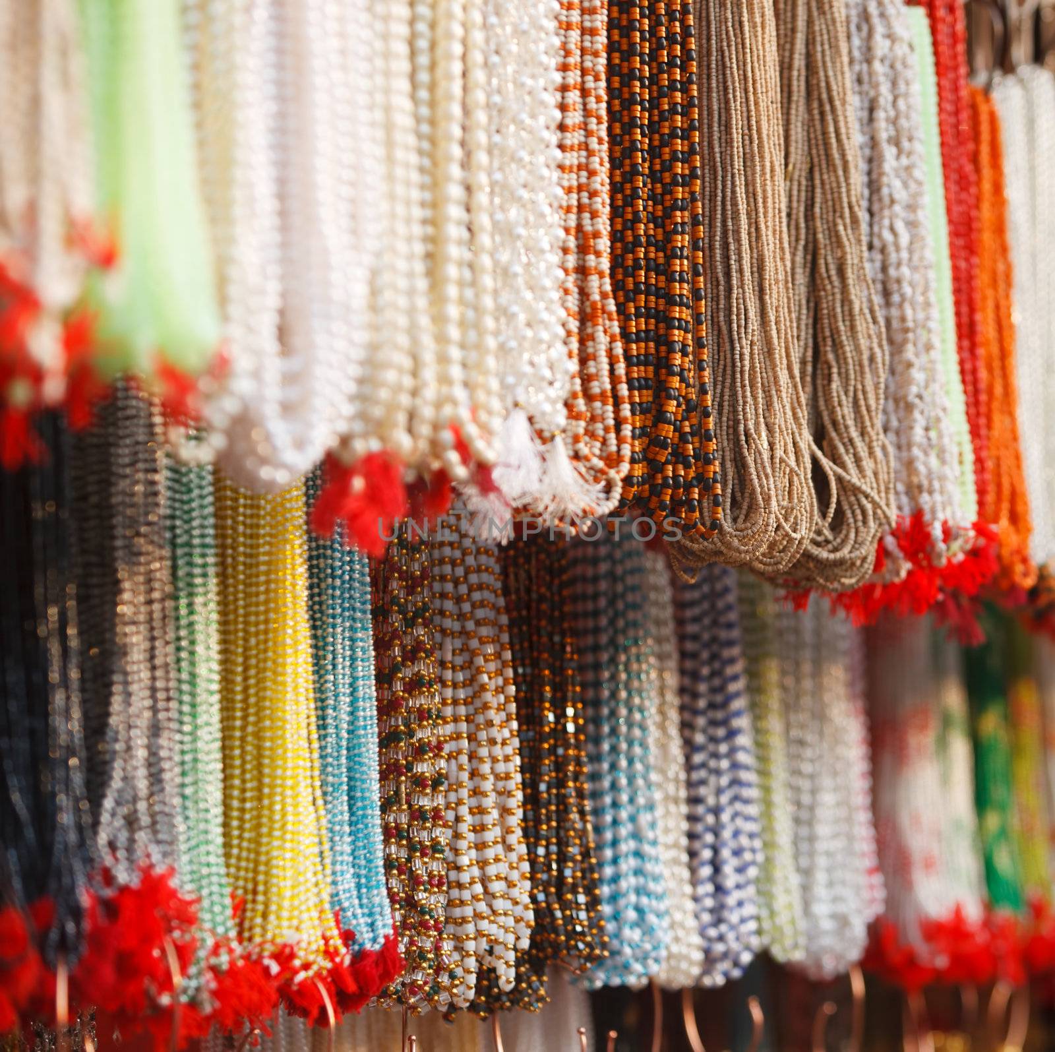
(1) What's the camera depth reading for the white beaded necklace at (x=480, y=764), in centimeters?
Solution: 85.3 centimetres
